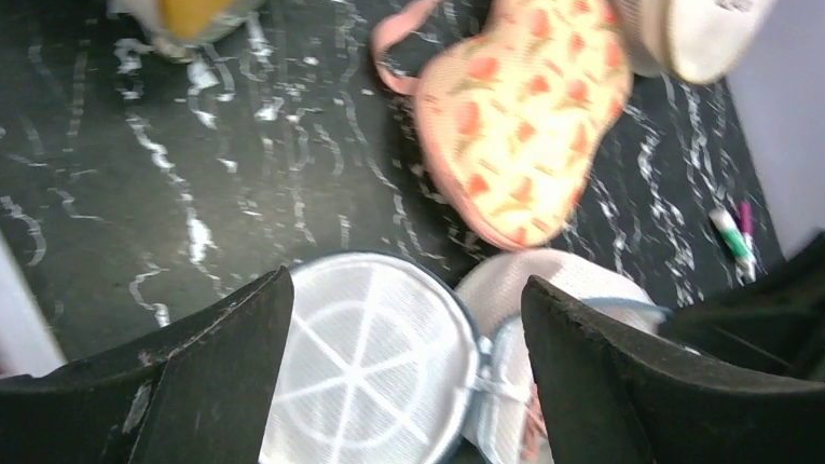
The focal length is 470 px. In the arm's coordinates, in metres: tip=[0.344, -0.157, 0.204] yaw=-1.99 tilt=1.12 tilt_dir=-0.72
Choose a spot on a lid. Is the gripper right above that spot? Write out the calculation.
Lid: at (379, 371)
Spot straight below the gripper: (263, 292)
Gap right in the image ≈ 0.062 m
Gap up in the image ≈ -0.049 m
Image right, in the arm's axes = (cos(yaw), sin(yaw)) = (cos(-1.99), sin(-1.99)) = (-0.407, -0.913)
Image up, in the arm's axes = (-sin(yaw), cos(yaw)) = (0.913, -0.407)
Move = gap right * image right + gap up * image up = 0.062 * (-0.407, -0.913) + (-0.049) * (0.913, -0.407) = (-0.070, -0.037) m
Goal = tip + move = (0.344, -0.157) + (-0.070, -0.037) = (0.274, -0.194) m
Length of the move = sqrt((-0.070)^2 + (-0.037)^2) = 0.079 m
Lined up (within 0.02 m)? 0.079 >= 0.02, so no
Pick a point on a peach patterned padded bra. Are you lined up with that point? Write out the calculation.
Peach patterned padded bra: at (521, 92)
Spot straight below the gripper: (263, 292)
Gap right in the image ≈ 0.188 m
Gap up in the image ≈ 0.166 m
Image right, in the arm's axes = (cos(yaw), sin(yaw)) = (cos(-1.99), sin(-1.99)) = (-0.407, -0.913)
Image up, in the arm's axes = (-sin(yaw), cos(yaw)) = (0.913, -0.407)
Move = gap right * image right + gap up * image up = 0.188 * (-0.407, -0.913) + 0.166 * (0.913, -0.407) = (0.075, -0.239) m
Goal = tip + move = (0.344, -0.157) + (0.075, -0.239) = (0.419, -0.396) m
Length of the move = sqrt(0.075^2 + (-0.239)^2) = 0.250 m
Lined up (within 0.02 m)? 0.250 >= 0.02, so no
